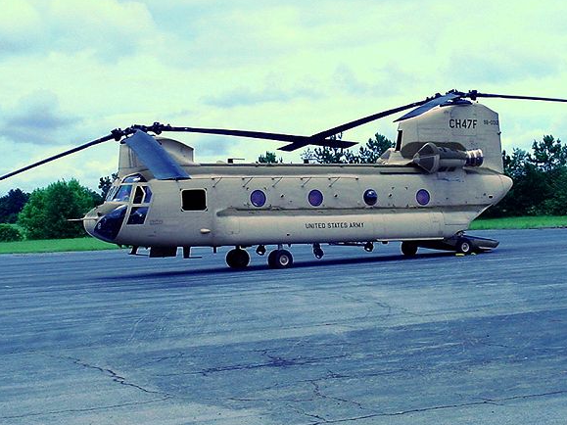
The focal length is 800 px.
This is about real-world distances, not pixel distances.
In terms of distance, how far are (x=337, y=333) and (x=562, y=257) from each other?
586 inches

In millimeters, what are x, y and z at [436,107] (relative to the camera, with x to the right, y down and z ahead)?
(5217, -3595, 27502)

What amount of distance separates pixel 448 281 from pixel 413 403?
11.0 metres

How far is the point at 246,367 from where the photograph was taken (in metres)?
9.65

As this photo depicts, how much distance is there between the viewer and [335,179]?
26.1 meters

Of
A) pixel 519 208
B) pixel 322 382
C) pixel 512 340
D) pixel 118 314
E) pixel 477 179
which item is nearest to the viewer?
pixel 322 382

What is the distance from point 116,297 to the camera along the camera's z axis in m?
18.0

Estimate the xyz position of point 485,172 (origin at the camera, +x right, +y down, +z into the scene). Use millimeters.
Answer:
(7207, -1417, 28770)

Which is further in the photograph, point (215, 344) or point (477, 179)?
point (477, 179)

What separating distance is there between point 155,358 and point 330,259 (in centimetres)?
1924

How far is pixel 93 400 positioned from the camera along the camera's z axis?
817 cm

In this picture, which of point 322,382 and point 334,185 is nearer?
point 322,382

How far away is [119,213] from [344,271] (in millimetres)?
6896

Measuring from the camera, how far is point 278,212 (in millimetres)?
25391

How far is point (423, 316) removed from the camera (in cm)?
1321

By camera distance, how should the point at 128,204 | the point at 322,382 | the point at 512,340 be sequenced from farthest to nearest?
the point at 128,204 > the point at 512,340 > the point at 322,382

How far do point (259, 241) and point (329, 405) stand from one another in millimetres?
17394

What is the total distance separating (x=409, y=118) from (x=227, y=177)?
7.15 metres

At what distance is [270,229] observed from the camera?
25.1 metres

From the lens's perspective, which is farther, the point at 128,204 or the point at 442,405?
the point at 128,204

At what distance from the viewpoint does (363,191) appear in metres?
26.4

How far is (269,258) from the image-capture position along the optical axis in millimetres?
25067

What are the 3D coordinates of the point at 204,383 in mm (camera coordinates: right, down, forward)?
(-877, 1890, 8865)
